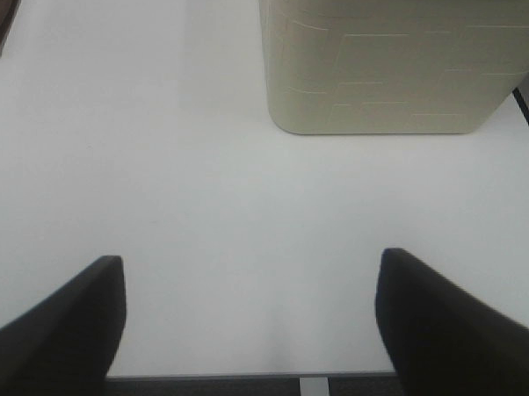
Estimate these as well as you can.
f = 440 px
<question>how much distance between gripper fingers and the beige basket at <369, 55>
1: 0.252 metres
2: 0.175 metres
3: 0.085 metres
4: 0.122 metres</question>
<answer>1</answer>
